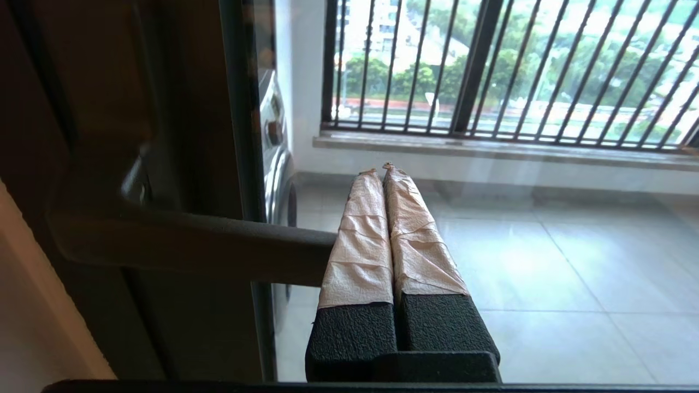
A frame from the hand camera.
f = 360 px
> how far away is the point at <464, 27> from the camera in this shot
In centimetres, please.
That's 168.5 centimetres.
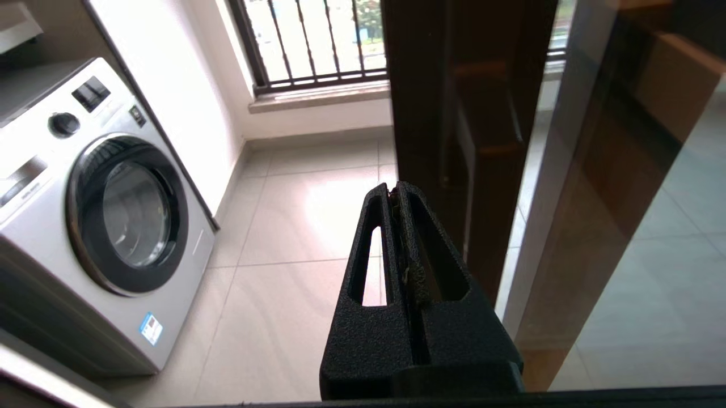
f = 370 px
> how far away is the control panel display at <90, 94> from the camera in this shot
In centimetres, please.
That's 99.8 centimetres.
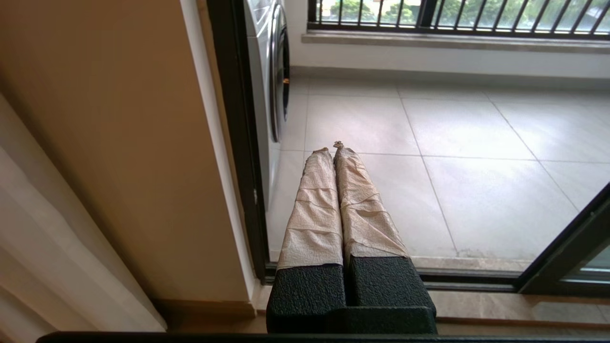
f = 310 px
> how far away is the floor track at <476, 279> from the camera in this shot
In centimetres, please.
That's 100.1 centimetres.
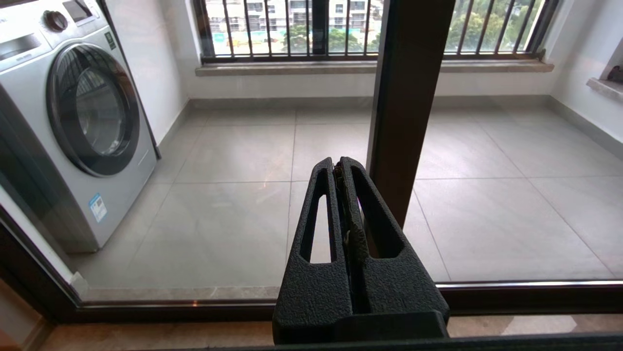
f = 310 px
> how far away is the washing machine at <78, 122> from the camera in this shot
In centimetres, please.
That's 107.4 centimetres.
